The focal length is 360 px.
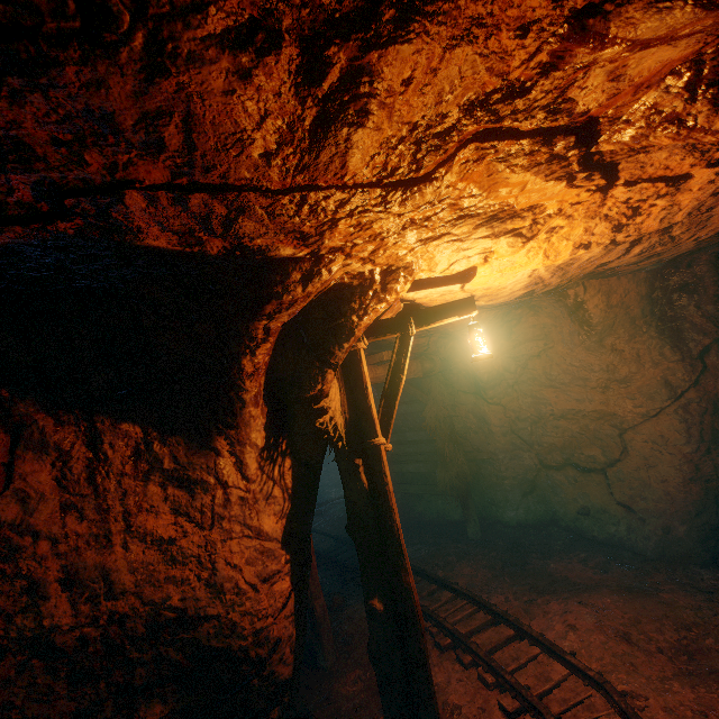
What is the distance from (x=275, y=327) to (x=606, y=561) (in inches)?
269

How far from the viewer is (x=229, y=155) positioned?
4.56 ft

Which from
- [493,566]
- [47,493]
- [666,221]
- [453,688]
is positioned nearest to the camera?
[47,493]

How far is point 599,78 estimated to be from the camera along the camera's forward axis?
1.42m

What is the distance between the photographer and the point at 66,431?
2.52 m

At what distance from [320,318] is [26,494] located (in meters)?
2.41

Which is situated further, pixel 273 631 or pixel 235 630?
pixel 273 631

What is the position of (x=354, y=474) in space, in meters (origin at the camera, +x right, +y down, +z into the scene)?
(-0.05, 1.18, 3.68)

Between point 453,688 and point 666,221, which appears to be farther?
point 453,688

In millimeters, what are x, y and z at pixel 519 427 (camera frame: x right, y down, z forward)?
(3376, 1433, 7582)

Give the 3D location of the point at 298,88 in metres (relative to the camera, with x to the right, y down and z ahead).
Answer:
(-0.20, -0.89, 1.18)

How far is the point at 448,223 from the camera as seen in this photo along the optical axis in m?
2.51

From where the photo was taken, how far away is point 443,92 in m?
1.36

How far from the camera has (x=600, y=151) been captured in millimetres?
2064

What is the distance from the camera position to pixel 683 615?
14.3 ft

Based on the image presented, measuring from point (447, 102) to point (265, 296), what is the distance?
1571 mm

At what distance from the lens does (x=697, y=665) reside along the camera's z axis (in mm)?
3797

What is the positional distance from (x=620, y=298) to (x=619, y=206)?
12.3ft

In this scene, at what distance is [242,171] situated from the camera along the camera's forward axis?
58.1 inches

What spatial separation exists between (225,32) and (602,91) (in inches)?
59.4

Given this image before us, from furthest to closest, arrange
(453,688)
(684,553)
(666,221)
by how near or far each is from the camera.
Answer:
(684,553)
(453,688)
(666,221)

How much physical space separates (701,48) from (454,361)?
269 inches

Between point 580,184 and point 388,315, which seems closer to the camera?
point 580,184
